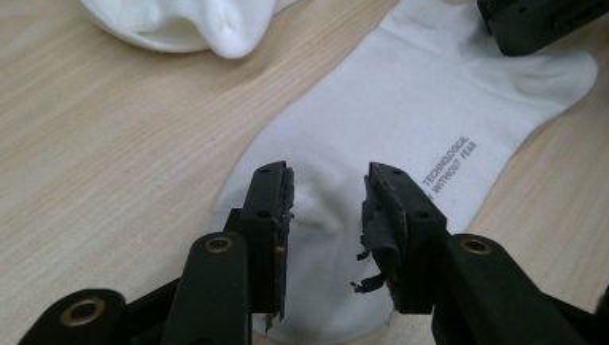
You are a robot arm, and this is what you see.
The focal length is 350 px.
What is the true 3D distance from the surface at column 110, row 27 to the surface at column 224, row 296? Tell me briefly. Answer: Approximately 13 centimeters.
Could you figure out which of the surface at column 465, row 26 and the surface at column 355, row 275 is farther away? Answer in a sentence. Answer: I think the surface at column 465, row 26.
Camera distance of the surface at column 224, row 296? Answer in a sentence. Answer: I'd estimate 5 centimeters.
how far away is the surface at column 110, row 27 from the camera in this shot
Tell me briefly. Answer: Estimated at 13 centimeters.
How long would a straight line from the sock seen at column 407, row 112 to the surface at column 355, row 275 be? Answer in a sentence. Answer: I get 7 centimeters.
